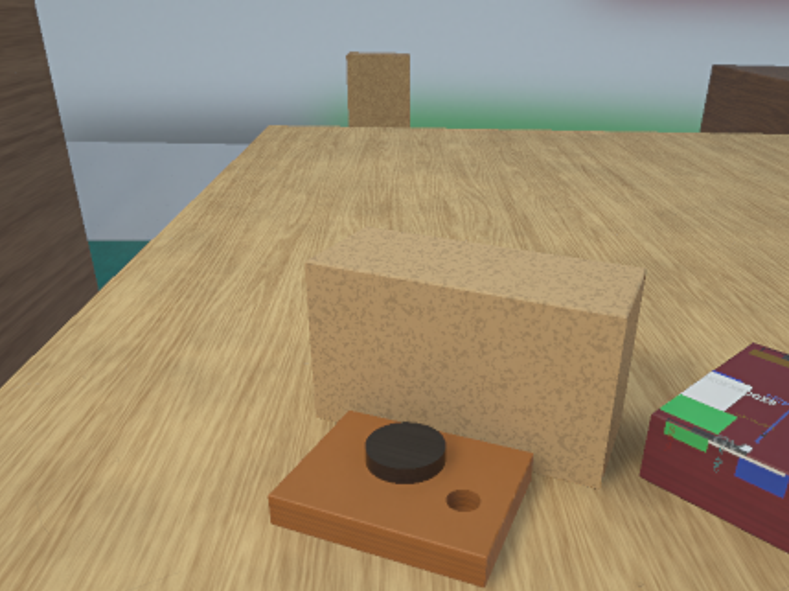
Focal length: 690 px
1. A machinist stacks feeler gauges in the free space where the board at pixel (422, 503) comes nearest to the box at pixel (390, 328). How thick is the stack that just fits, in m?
0.004m
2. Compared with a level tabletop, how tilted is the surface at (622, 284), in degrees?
0 deg
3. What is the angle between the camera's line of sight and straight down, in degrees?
67 deg
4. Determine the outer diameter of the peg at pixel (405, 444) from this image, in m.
0.032m
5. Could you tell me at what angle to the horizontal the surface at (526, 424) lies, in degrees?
90 deg
